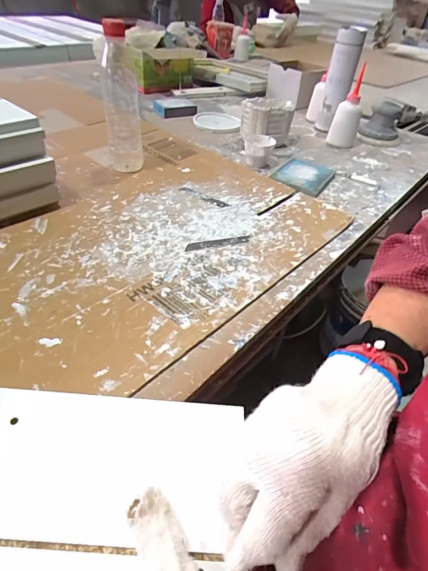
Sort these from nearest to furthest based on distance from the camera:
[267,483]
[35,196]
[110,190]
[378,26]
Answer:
[267,483] → [35,196] → [110,190] → [378,26]

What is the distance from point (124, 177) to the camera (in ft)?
2.04

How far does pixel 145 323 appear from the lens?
1.228 feet

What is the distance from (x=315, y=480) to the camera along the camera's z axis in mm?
184

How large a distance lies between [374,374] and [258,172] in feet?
1.78

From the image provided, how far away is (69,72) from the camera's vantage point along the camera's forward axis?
1082mm

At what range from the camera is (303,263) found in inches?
18.93

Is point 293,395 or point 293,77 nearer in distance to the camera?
point 293,395

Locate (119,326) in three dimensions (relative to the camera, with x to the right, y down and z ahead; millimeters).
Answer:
(-100, 44, 369)

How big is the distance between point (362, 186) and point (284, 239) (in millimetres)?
285

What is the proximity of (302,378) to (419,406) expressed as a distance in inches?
44.05

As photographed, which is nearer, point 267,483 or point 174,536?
point 267,483

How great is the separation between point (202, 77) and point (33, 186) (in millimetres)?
865

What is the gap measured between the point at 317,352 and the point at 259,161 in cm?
82.1

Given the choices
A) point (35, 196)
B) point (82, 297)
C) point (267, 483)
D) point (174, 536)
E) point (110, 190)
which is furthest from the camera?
point (110, 190)

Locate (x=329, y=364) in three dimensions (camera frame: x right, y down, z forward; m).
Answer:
(0.086, 0.059, 0.257)

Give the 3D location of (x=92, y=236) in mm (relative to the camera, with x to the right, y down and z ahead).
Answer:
(-170, -68, 484)

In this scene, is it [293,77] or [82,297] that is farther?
[293,77]

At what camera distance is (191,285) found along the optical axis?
425mm

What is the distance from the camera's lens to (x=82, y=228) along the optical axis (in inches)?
19.47

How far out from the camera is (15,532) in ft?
0.73

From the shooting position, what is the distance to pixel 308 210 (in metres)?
0.58

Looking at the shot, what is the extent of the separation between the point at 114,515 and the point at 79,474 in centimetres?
4.0
